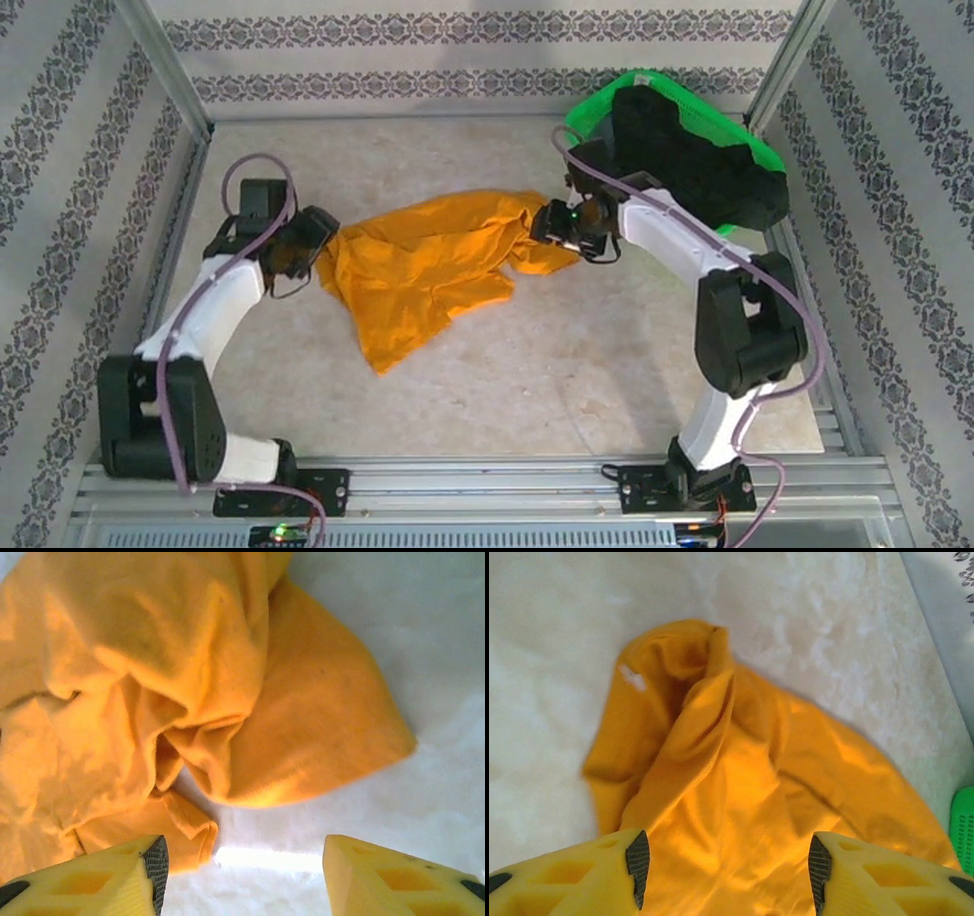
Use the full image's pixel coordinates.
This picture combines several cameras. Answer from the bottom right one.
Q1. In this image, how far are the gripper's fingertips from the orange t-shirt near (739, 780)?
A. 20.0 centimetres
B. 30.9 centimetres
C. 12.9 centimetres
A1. C. 12.9 centimetres

